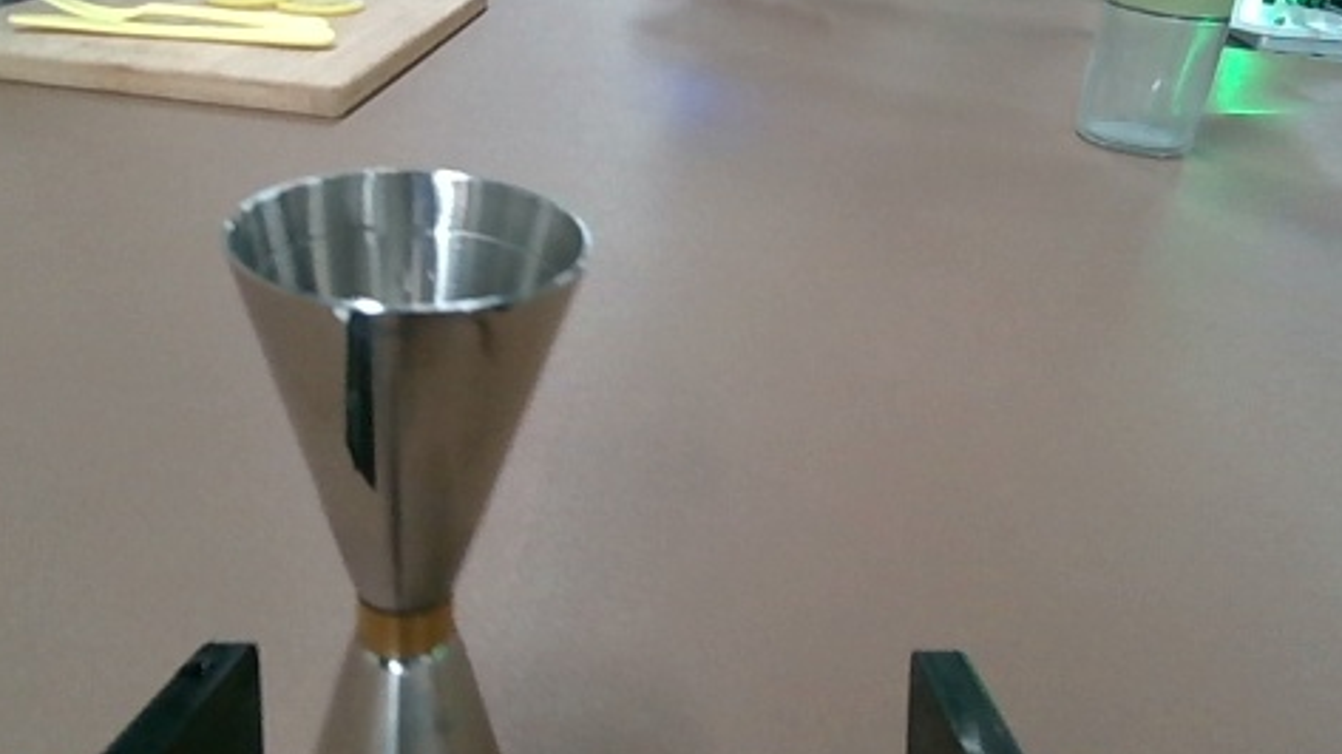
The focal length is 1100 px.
distance the wooden cutting board located at (412, 15) and the cup located at (1150, 72)
Measure in mm. Digits only. 465
Give your best guess for how wide the cup located at (1150, 72) is. Measure in mm. Digits only. 69
